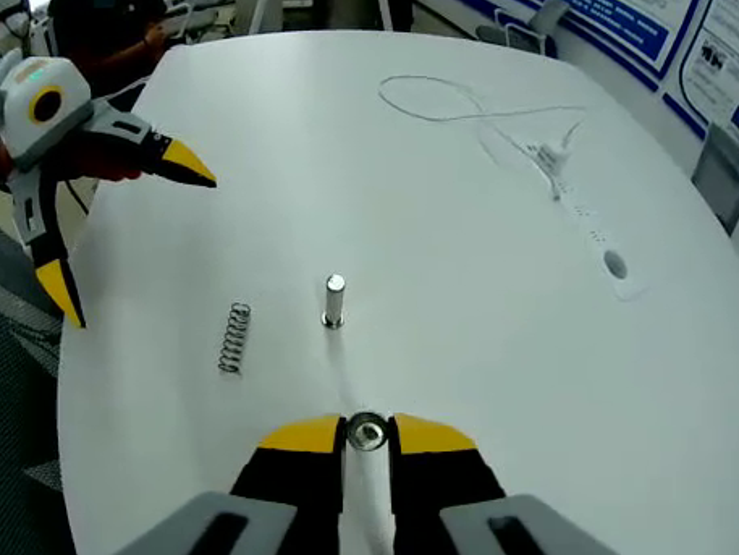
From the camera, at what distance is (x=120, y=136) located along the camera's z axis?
7.21 inches

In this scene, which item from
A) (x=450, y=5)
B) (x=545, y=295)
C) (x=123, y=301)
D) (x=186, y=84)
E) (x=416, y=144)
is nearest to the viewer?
(x=123, y=301)

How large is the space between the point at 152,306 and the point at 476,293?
0.281 m

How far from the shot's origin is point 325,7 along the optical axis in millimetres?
2134

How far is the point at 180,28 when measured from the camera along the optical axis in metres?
1.434

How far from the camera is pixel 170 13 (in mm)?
1425

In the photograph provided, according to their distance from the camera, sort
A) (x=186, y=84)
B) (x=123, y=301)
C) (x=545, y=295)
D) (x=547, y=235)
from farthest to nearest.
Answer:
1. (x=186, y=84)
2. (x=547, y=235)
3. (x=545, y=295)
4. (x=123, y=301)

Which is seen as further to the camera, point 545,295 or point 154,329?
point 545,295

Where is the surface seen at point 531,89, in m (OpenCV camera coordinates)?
(0.339, -0.384, 0.573)

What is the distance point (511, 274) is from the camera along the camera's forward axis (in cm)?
31.0

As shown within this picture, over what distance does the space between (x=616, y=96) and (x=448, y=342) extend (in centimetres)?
231.1

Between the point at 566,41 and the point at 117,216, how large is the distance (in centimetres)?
275.5

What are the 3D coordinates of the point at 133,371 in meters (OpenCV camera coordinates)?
(-0.184, 0.077, 0.214)

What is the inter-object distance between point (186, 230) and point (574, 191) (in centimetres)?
47.8

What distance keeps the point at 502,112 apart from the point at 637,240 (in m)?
0.299

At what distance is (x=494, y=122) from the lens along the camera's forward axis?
0.464 meters

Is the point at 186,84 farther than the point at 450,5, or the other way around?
the point at 450,5

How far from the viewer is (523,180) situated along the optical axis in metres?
0.392

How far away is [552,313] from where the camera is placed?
0.959 feet

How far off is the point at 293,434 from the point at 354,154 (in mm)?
339

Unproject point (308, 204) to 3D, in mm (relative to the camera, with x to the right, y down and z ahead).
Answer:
(-60, -70, 323)

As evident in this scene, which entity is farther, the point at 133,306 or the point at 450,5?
the point at 450,5

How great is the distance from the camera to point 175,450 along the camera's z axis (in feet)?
0.628
